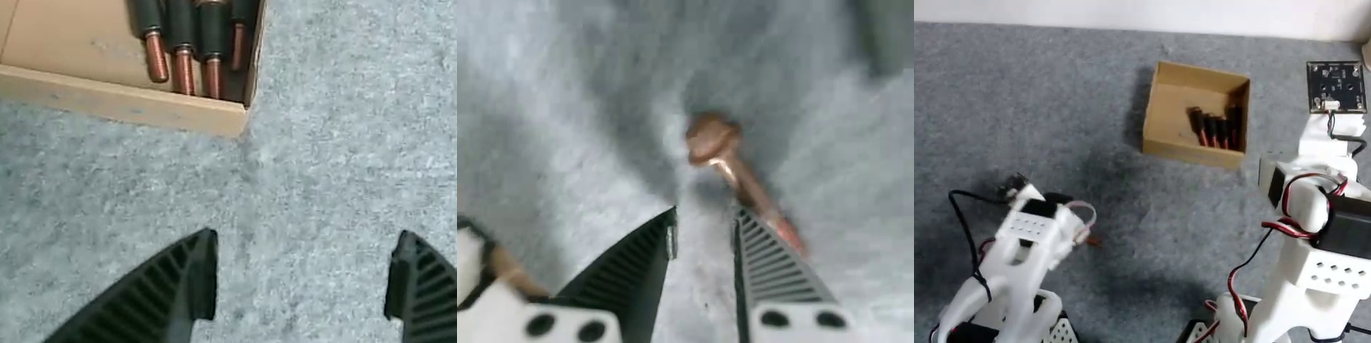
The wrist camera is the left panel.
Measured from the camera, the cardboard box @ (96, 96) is 31cm away.
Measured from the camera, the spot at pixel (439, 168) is 35cm away.
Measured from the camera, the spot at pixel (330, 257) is 33cm away.
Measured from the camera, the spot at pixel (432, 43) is 37cm away.
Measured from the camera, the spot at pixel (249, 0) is 35cm away.
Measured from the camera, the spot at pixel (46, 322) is 31cm away.
